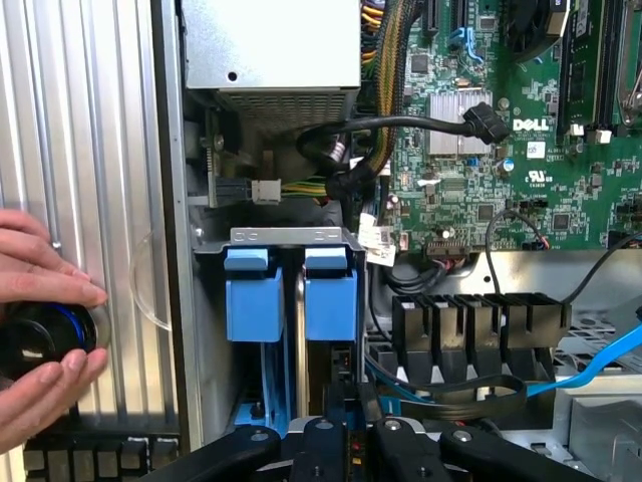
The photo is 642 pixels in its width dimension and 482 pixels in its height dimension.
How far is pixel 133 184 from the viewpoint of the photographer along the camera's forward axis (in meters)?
0.313

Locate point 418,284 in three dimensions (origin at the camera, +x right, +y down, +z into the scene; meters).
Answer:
(0.073, 0.029, 0.292)

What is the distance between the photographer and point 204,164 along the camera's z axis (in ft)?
0.551

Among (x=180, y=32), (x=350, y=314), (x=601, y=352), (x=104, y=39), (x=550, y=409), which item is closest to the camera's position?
(x=180, y=32)

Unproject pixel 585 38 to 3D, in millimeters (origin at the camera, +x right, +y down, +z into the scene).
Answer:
(178, -139, 261)

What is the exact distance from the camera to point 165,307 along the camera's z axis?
1.073ft

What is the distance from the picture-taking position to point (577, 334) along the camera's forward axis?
0.974 feet

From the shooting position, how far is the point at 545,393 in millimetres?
230

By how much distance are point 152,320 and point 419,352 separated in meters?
0.219

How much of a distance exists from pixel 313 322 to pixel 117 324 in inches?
9.33

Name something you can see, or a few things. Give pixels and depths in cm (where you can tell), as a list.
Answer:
- ribbed grey panel (99, 151): 30.9 cm
- blue flat cable (592, 367)

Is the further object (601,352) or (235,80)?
(601,352)

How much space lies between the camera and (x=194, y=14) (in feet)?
0.451

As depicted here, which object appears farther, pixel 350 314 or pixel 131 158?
pixel 131 158

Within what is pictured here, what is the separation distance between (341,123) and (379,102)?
2.5cm

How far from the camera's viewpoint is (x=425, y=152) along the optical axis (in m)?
0.288

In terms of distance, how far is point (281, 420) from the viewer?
7.86 inches

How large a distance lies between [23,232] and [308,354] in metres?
0.252
